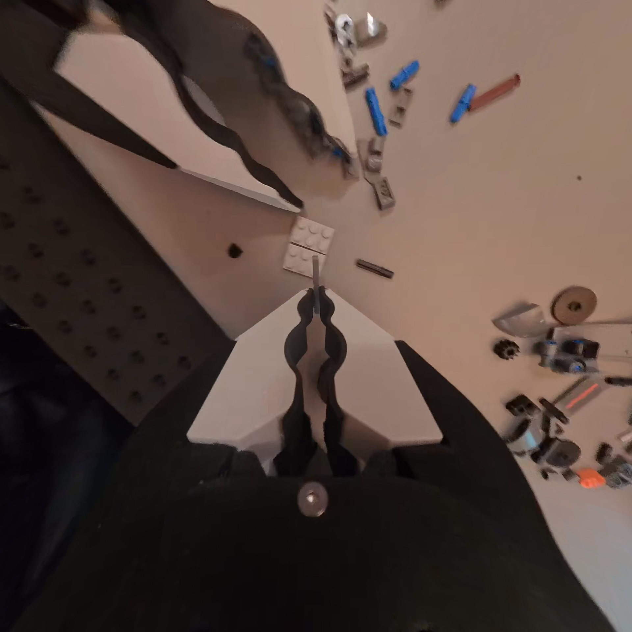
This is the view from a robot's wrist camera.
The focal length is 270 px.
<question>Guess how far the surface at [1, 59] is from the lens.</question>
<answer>7.8 centimetres</answer>
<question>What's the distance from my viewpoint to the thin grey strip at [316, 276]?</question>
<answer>15.3 centimetres</answer>
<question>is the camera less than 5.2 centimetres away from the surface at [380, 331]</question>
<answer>No</answer>
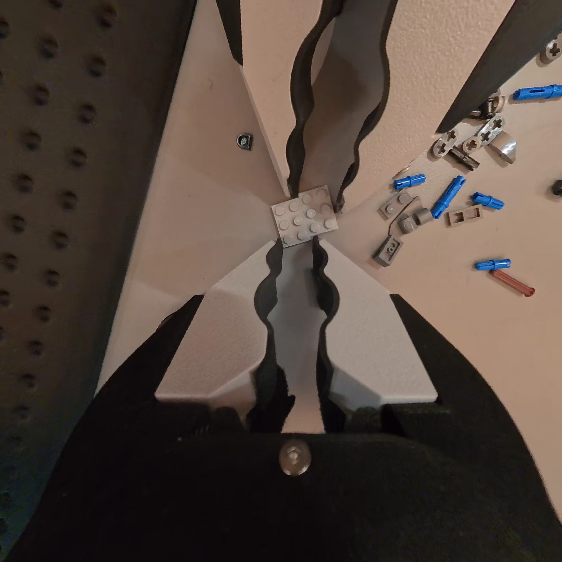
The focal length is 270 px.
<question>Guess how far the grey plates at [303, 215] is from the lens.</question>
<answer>14.8 centimetres</answer>
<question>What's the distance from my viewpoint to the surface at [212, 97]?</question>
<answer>14.4 centimetres</answer>
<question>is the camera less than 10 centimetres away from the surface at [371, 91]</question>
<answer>No</answer>
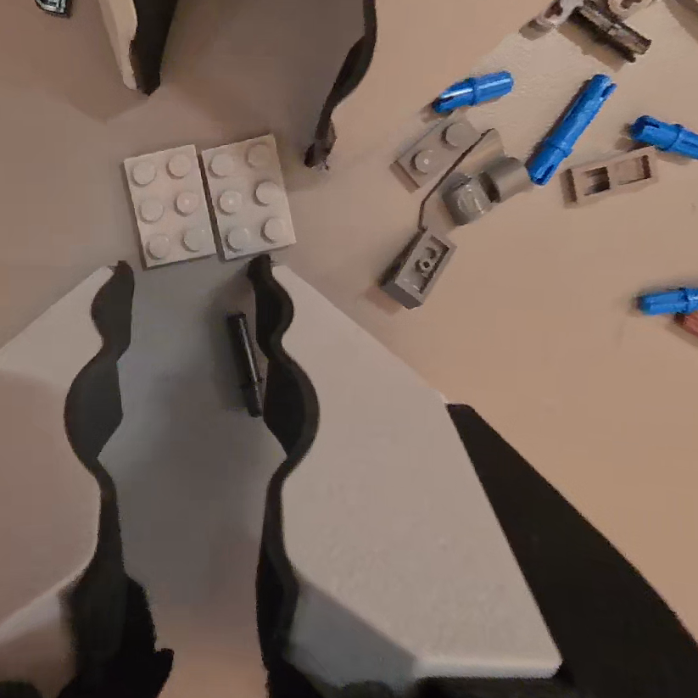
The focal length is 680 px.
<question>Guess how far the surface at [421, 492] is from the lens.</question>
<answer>8.5 centimetres</answer>
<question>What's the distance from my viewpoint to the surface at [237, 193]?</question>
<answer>14.6 centimetres</answer>
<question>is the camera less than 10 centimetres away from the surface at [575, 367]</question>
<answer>No</answer>
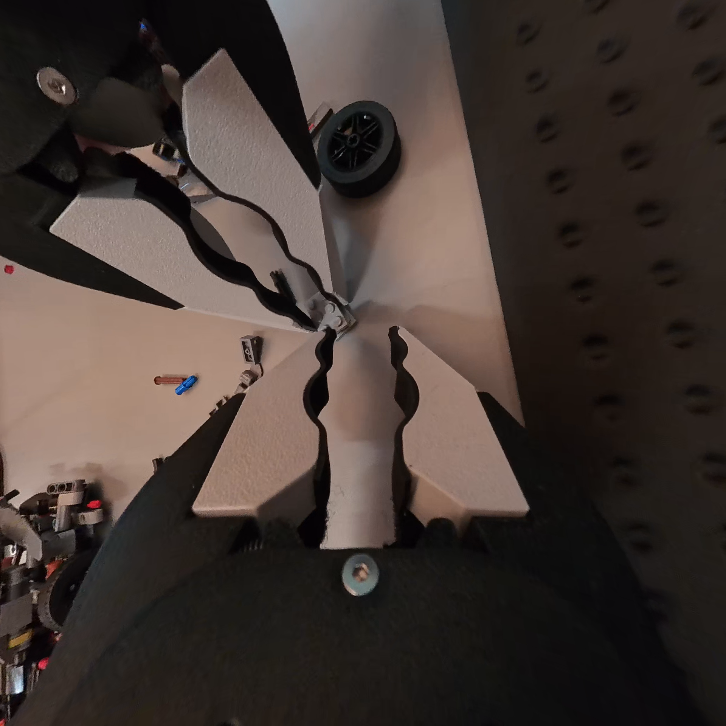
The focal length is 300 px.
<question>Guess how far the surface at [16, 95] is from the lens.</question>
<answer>6.2 centimetres</answer>
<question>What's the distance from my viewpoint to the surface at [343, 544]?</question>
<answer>16.0 centimetres</answer>
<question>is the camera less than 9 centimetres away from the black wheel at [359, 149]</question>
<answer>No</answer>
